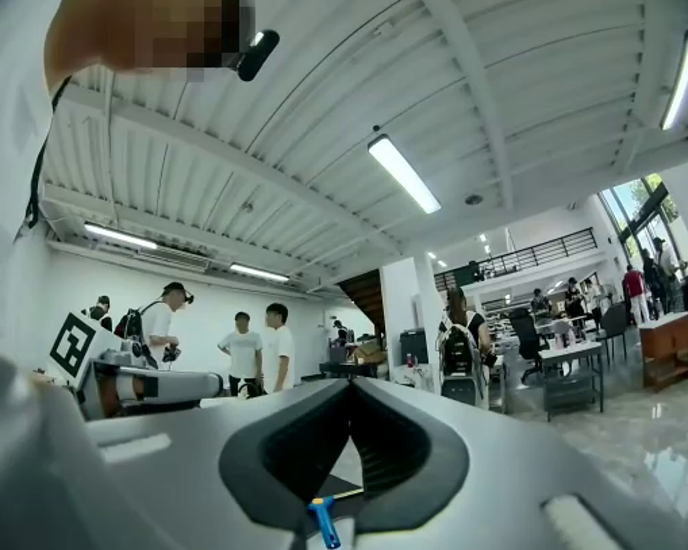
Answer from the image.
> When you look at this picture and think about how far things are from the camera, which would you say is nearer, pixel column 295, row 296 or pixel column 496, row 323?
Pixel column 295, row 296.
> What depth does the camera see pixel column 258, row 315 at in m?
4.70 m.
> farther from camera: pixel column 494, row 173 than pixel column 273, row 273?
Nope.
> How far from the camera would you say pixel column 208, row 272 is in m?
3.99 m.
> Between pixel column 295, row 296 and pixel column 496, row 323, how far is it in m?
6.91 m.
